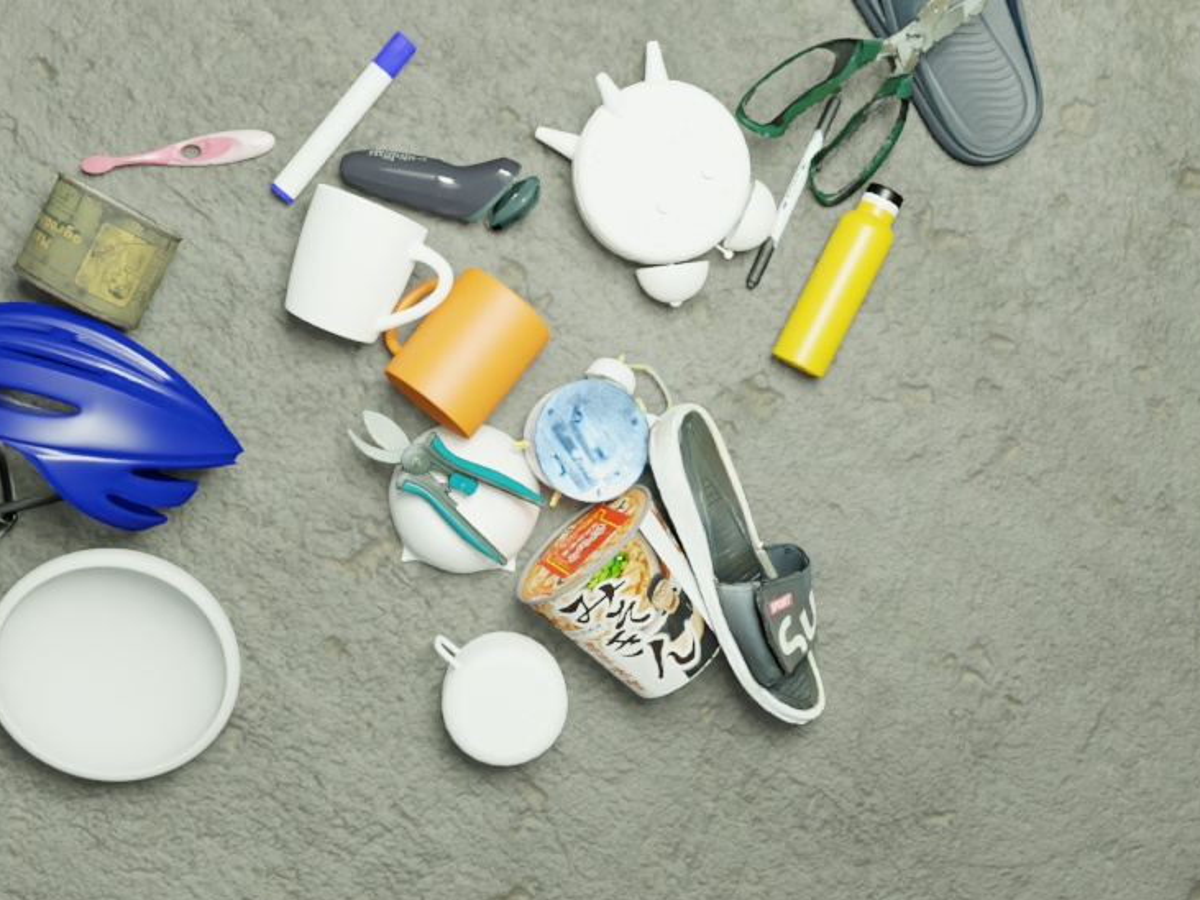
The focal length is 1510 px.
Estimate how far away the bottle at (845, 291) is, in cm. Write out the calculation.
Edge pixels: (889, 187), (795, 368)
Real span: about 15.2 cm
Span in the image = sqrt((889 - 795)^2 + (368 - 187)^2) = 204 px
Depth = focal length * real span / span in the image = 1510 * 15.2 / 204 = 112.5 cm
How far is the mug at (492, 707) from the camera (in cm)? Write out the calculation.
Edge pixels: (440, 699), (568, 699)
Real span: about 9.7 cm
Span in the image = 568 - 440 = 128 px
Depth = focal length * real span / span in the image = 1510 * 9.7 / 128 = 114.4 cm
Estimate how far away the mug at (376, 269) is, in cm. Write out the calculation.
Edge pixels: (300, 231), (450, 292)
Real span: about 11.4 cm
Span in the image = sqrt((450 - 300)^2 + (292 - 231)^2) = 162 px
Depth = focal length * real span / span in the image = 1510 * 11.4 / 162 = 106.3 cm
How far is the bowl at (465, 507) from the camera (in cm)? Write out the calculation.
Edge pixels: (389, 504), (542, 504)
Real span: about 11.4 cm
Span in the image = 542 - 389 = 153 px
Depth = focal length * real span / span in the image = 1510 * 11.4 / 153 = 112.5 cm
